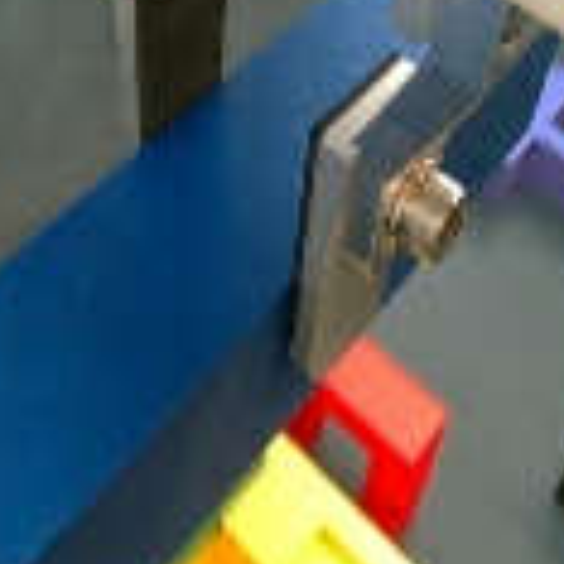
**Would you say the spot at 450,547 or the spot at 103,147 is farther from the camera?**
The spot at 103,147 is more distant.

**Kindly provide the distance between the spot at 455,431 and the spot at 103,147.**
About 254mm apart.

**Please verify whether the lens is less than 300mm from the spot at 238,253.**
yes

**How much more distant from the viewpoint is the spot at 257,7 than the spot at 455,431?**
The spot at 257,7 is farther by 126mm.

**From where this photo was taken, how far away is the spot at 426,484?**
Close to 422mm.

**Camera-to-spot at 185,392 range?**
The spot at 185,392 sits about 128mm away.

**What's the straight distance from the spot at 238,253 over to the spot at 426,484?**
301mm

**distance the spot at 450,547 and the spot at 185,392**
Around 308mm.

